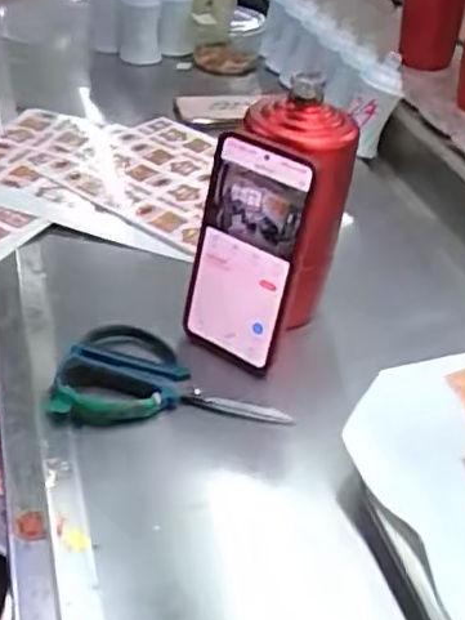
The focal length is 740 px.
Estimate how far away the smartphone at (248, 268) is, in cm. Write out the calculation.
Opposite edges: (271, 142), (221, 355)
Actual size across the line of sight ≈ 15.7 cm
Size in pixels = sqrt((271 - 221)^2 + (355 - 142)^2) = 219 px
Depth = focal length * actual size / size in pixels = 740 * 15.7 / 219 = 53.1 cm
